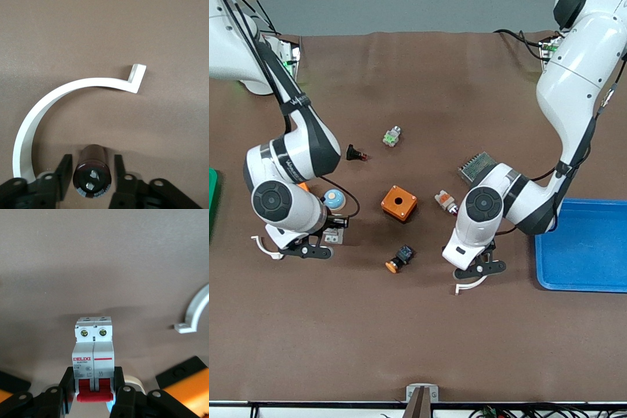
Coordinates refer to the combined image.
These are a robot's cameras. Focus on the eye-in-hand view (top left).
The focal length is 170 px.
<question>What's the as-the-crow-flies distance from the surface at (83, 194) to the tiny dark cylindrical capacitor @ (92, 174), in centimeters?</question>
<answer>roughly 1.9 centimeters</answer>
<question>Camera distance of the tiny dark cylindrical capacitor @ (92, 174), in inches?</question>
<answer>roughly 4.9 inches</answer>
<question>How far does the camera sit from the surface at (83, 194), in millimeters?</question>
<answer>roughly 128 millimeters</answer>
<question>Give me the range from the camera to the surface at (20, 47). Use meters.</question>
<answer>roughly 0.162 meters</answer>
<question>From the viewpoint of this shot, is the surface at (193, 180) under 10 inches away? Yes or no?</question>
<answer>yes</answer>
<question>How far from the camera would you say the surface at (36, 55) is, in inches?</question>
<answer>roughly 6.4 inches</answer>
